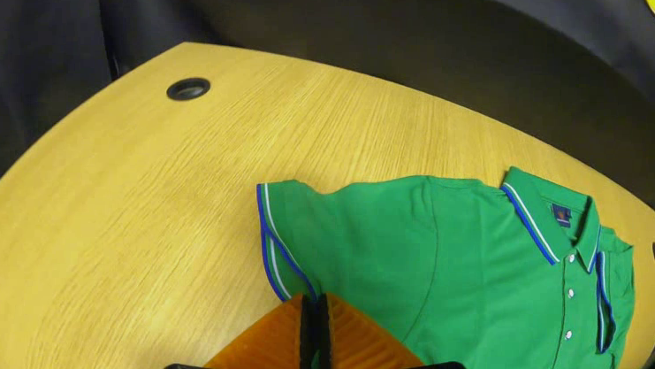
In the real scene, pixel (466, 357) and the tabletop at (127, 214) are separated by 25.3 centimeters, point to point.
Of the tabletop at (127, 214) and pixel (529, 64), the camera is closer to the tabletop at (127, 214).
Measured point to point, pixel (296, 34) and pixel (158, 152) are 23.3 centimeters apart.
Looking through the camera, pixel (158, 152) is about 20.5 centimeters away.
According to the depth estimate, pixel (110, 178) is 18.1 centimeters from the camera.
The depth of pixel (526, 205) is 21.5 centimeters.
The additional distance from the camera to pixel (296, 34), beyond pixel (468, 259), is 12.7 centimeters.
